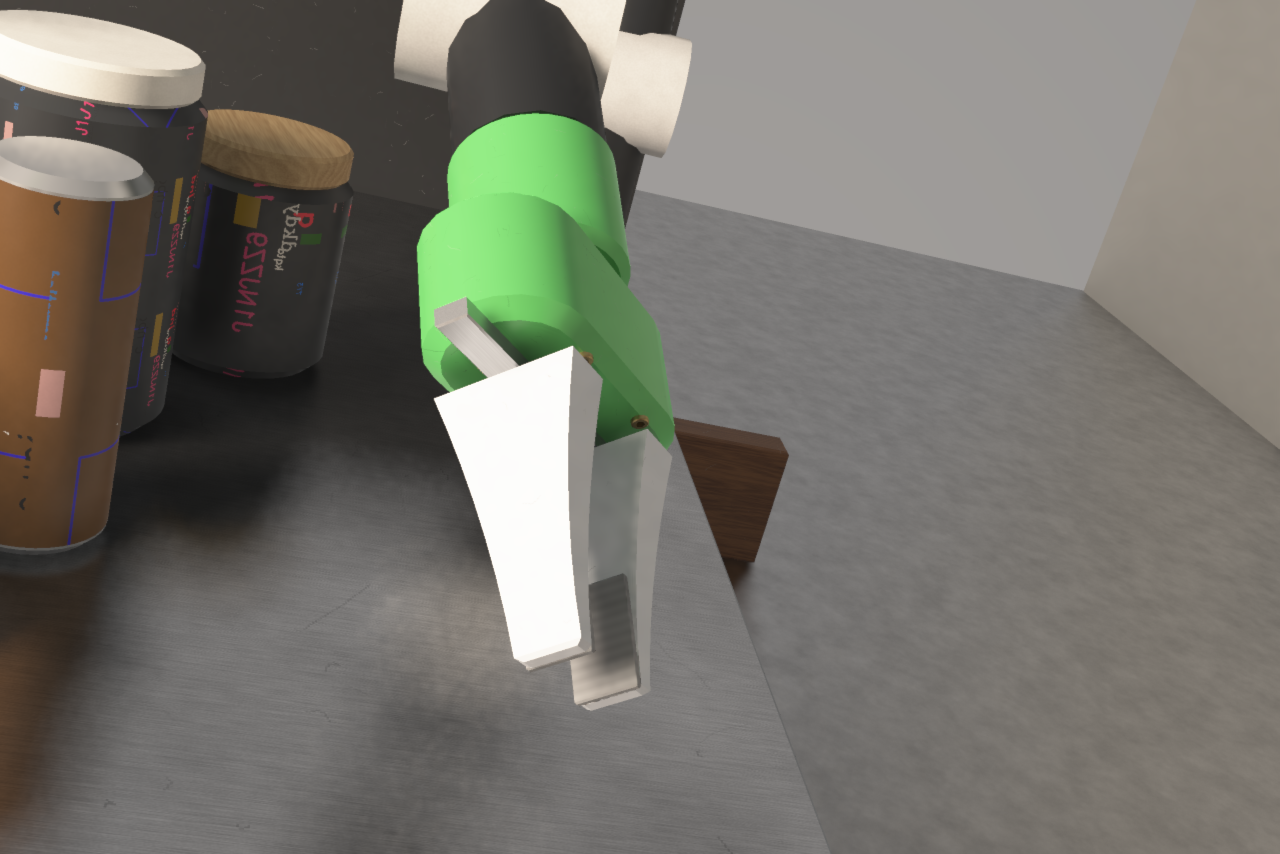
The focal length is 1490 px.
Query: Let me know the depth of the point at (75, 635). Answer in a sentence.
Result: As far as I can tell, the point at (75, 635) is 18.6 in from the camera.
Query: need distance the point at (67, 73) to the can at (65, 333)
Answer in a sentence.
Result: The vector from the point at (67, 73) to the can at (65, 333) has a length of 4.4 in.
Query: For this image, determine the depth of the can at (65, 333). Answer in a sentence.
Result: The image puts the can at (65, 333) at a depth of 18.7 in.
Query: Compute the depth of the jar at (263, 245) in camera coordinates. Answer in a sentence.
Result: The camera sees the jar at (263, 245) at a depth of 26.0 in.
Query: Which is closer to where the photo was taken from, the point at (65, 411) or the point at (596, 645)? Answer in a sentence.
Result: Looking at the point at (65, 411) and the point at (596, 645), what sits nearer the lens is the point at (596, 645).
